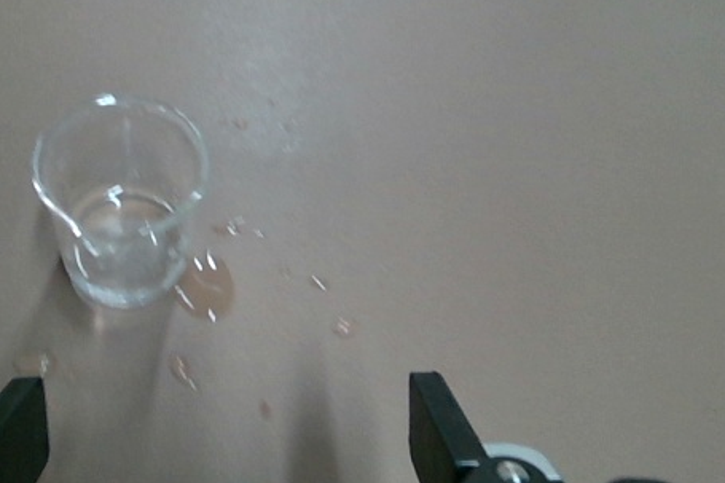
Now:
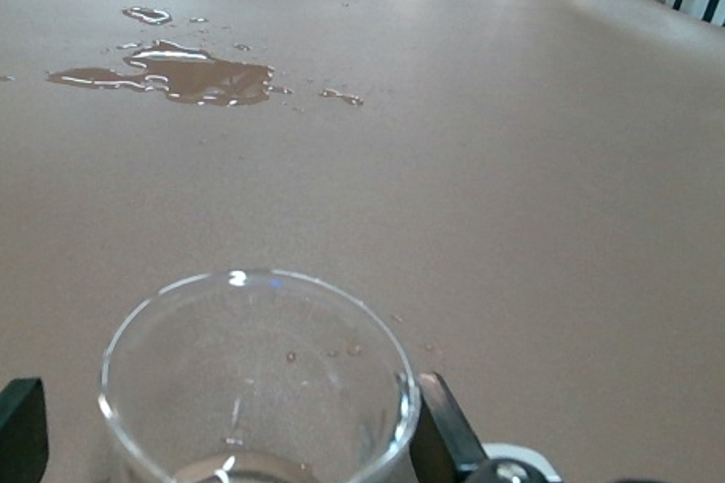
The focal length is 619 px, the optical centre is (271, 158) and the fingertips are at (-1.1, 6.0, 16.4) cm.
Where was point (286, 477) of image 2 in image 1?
[160, 201]
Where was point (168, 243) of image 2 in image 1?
[120, 16]
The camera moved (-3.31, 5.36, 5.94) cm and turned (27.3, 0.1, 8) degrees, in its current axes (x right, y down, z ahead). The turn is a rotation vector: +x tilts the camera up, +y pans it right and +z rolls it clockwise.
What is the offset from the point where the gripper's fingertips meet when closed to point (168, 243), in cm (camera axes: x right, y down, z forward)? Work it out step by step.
In image 1: (120, 16)
Lens distortion: small
With the camera's turn undone = (120, 16) rotated by (-27.3, -0.1, -8) degrees = (119, 339)
Parallax in y = 339 - 243 = 96 px
Pixels from centre = 339 - 158 = 181 px
Depth = (focal length · move down - pixels from centre · move ahead) / parallax = (619 · 5.36 - 181 · 5.94) / 96 = (3317.84 - 1075.14) / 96 = 2242.7 / 96 = 23.4 cm
Right of the camera = (x - centre x) · depth / focal length = (168 - 271) · 23.4 / 619 = -3.9 cm
Down from the camera = (y - centre y) · depth / focal length = (243 - 158) · 23.4 / 619 = 3.2 cm
Offset = (right, down, depth) - fingertips = (-3.9, 3.2, 23.4) - (-1.1, 6.0, 16.4) = (-2.8, -2.8, 7.0) cm
Would closing now pinch that exact spot? no
